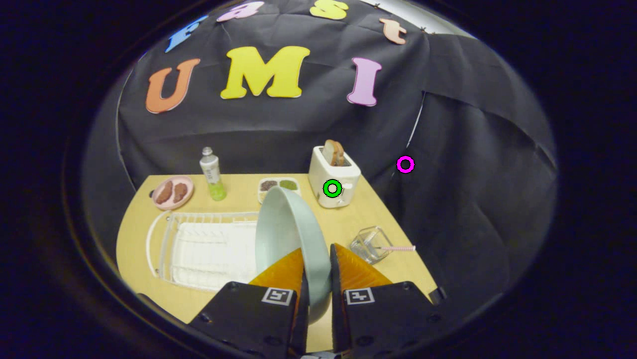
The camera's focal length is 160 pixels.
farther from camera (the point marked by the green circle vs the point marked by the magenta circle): The point marked by the magenta circle.
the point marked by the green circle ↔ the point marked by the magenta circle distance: 27 inches.
